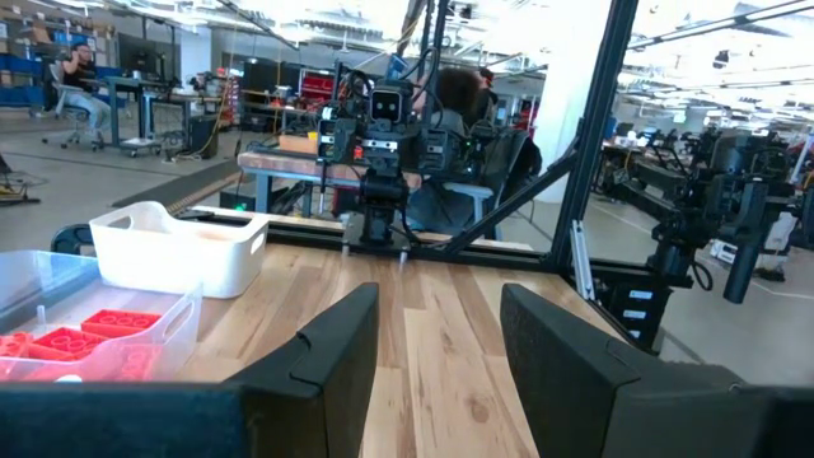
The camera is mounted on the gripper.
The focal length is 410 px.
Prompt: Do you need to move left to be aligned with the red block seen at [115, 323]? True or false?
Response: true

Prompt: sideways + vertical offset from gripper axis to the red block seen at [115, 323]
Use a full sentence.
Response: In the gripper's frame, pointing the fingers straight at the red block seen at [115, 323] calls for a shift of 29.8 cm to the left and 16.3 cm down.

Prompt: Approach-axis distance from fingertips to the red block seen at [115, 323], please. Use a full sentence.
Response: Projected onto the approach axis, the distance from the fingertips to the red block seen at [115, 323] comes to 24.5 cm.

